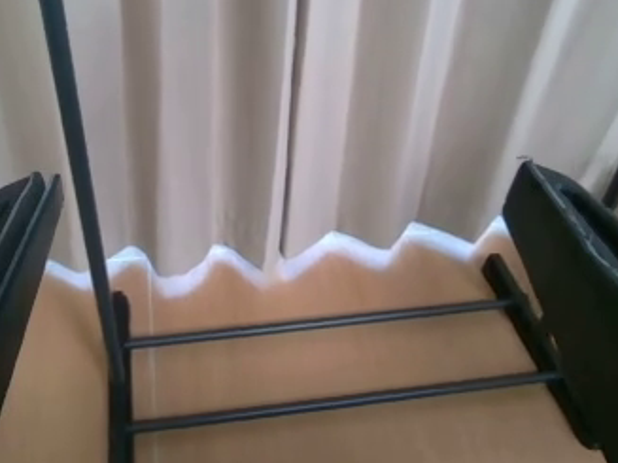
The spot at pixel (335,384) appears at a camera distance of 1120 mm.
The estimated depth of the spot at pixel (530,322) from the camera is 1223 mm.
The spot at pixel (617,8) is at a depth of 1115 mm.
